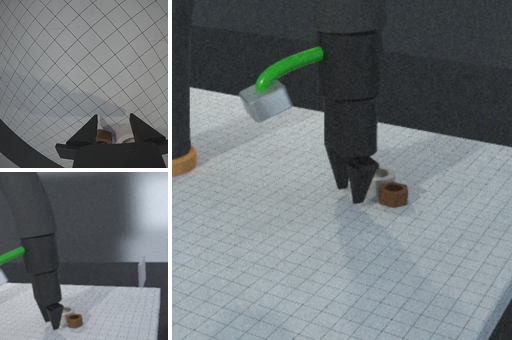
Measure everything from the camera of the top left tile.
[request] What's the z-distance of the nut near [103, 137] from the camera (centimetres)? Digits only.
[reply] 14.5
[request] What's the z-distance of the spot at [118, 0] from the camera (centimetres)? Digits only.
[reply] 8.9
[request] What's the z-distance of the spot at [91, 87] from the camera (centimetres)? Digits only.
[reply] 13.2
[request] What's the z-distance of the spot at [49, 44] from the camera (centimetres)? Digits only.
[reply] 12.1
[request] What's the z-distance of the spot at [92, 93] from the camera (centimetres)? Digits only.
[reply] 13.6
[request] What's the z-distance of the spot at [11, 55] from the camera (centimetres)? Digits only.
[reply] 13.6
